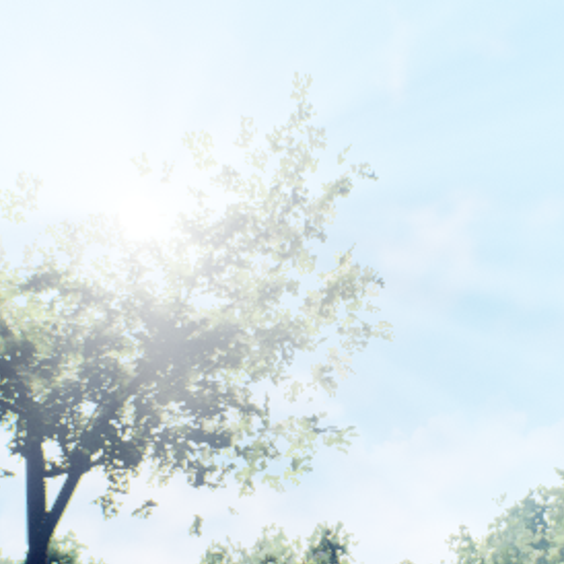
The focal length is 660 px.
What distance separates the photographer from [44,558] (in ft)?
54.1

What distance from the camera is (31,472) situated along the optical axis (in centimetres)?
1871

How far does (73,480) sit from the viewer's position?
17.6m

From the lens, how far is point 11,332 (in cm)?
2498
